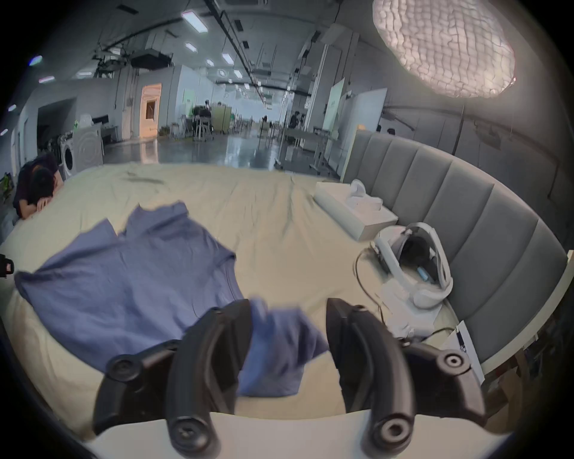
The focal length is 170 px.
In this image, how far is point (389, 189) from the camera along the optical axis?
60.8 centimetres

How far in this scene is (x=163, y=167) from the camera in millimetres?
722

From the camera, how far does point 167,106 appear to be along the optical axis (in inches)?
172.32

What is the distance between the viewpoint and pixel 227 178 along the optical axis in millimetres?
707

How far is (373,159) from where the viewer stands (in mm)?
707

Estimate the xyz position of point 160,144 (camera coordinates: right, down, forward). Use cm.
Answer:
(-384.7, -260.6, 382.1)

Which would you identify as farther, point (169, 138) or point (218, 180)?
point (169, 138)

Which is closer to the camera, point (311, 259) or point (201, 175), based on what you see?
point (311, 259)

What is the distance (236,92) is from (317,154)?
4320 millimetres

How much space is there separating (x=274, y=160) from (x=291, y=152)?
0.443 metres

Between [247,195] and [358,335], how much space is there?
58.6 centimetres

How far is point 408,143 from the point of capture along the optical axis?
49.7 centimetres

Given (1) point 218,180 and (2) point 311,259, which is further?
(1) point 218,180

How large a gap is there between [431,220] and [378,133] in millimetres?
524

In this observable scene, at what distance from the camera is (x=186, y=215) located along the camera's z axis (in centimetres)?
40.4

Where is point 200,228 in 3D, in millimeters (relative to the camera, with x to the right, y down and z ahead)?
(-212, -4, 386)

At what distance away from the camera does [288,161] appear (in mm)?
3613

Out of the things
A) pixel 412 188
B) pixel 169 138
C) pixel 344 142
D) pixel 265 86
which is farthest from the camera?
pixel 265 86

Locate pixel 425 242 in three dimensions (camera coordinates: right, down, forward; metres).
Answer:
(0.398, 0.037, 0.383)

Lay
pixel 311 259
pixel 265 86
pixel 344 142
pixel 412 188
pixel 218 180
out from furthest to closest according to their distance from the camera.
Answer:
pixel 265 86 > pixel 344 142 > pixel 218 180 > pixel 412 188 > pixel 311 259

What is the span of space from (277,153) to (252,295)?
14.185ft

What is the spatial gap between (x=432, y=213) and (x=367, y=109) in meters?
2.846

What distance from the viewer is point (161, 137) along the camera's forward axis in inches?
186.03
